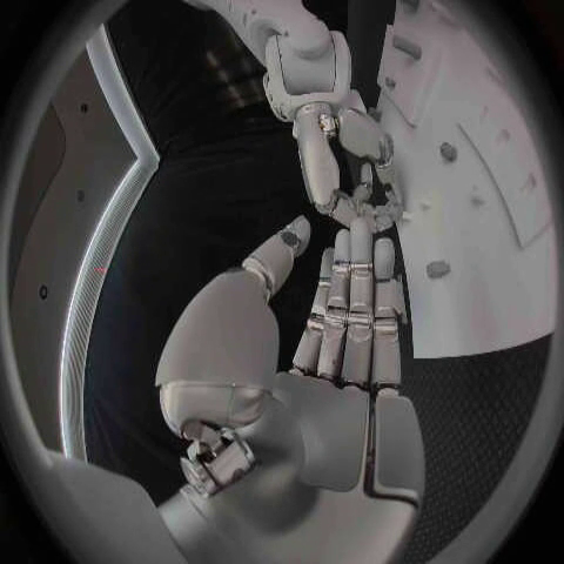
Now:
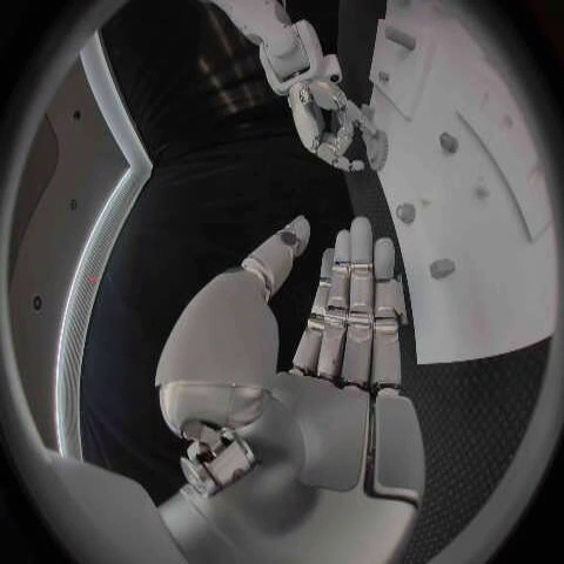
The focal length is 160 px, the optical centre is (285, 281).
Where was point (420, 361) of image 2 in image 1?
[415, 355]
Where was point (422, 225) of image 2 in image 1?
[422, 227]
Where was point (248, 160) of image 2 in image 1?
[254, 155]
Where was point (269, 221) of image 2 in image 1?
[275, 216]
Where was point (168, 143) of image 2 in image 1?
[175, 136]
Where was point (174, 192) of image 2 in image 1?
[180, 184]
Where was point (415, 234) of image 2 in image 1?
[415, 235]
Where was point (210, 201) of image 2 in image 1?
[217, 195]
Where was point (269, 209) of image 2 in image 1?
[275, 205]
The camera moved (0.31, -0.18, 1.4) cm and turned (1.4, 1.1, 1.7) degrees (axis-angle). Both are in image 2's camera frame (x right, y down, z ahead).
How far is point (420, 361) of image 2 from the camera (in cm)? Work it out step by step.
Same point in image 1: (415, 355)
Lens distortion: too large to triangulate
Depth by eye ≈ 15.3 cm
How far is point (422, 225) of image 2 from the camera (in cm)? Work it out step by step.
Same point in image 1: (422, 227)
Lens distortion: too large to triangulate
Depth by eye ≈ 15.1 cm
